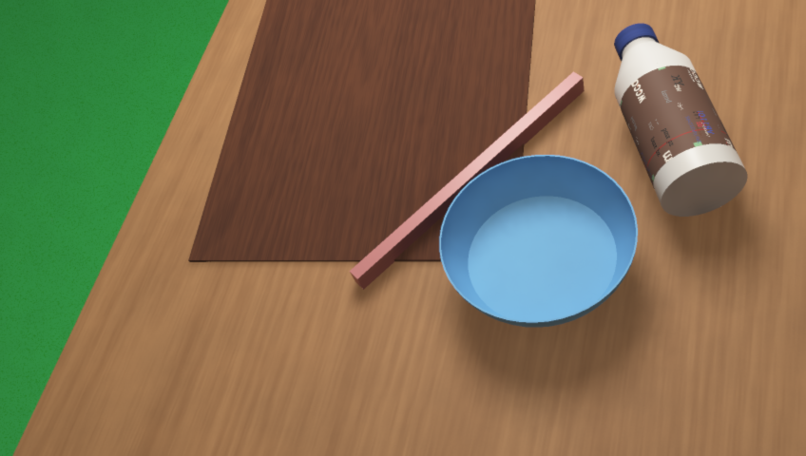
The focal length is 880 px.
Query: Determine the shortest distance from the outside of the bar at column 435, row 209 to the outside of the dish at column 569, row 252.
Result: 2.3cm
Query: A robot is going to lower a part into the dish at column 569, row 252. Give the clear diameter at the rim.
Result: 12.6cm
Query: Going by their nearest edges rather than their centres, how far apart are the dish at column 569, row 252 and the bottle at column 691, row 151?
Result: 2.1cm
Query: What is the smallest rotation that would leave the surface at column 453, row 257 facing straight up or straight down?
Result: 64°
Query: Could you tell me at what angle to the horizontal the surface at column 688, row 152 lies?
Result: 13°
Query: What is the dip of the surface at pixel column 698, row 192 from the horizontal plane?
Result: 90°
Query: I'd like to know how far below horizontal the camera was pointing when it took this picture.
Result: 54°
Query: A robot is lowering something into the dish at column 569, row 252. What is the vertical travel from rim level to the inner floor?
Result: 3.0cm
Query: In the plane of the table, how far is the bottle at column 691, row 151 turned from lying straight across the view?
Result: 80°
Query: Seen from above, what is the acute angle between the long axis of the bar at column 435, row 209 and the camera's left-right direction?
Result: 41°
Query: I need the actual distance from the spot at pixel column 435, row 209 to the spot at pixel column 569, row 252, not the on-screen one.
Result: 10.1cm
